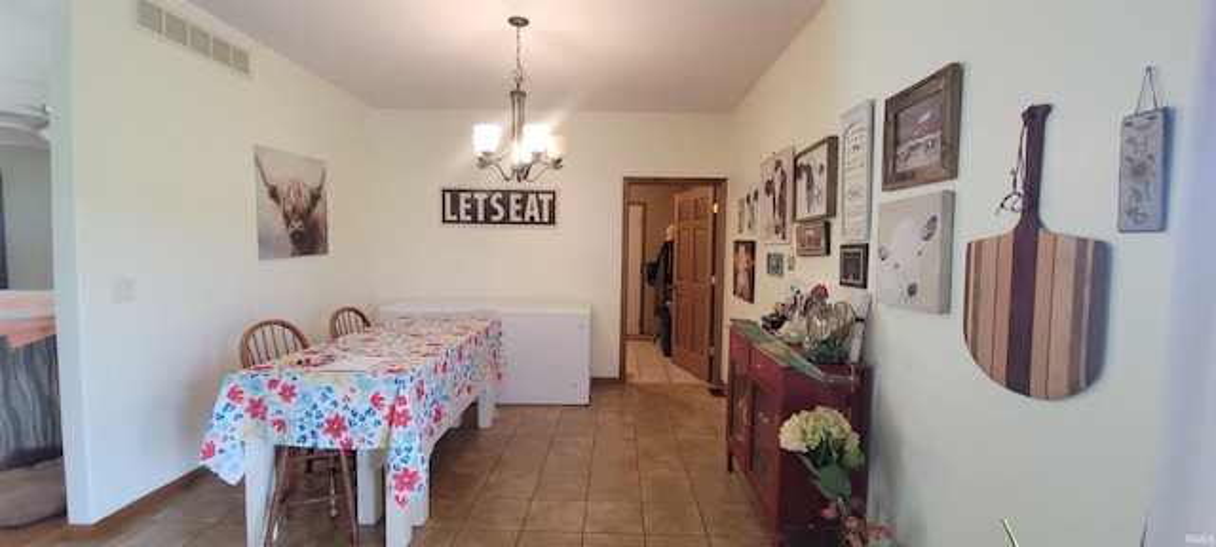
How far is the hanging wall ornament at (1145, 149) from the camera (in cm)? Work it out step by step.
Endpoints: (1146, 66), (1142, 232)
True size ≈ 32.8 cm
Size in pixels = √((1146 - 1142)² + (232 - 66)²) = 166 px
Focal length ≈ 500 px
Distance from the camera = focal length × true size / size in pixels = 500 × 32.8 / 166 = 98.8 cm
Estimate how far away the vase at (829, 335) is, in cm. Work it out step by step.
Endpoints: (828, 301), (828, 363)
True size ≈ 26.5 cm
Size in pixels = 363 - 301 = 62 px
Distance from the camera = focal length × true size / size in pixels = 500 × 26.5 / 62 = 213.7 cm
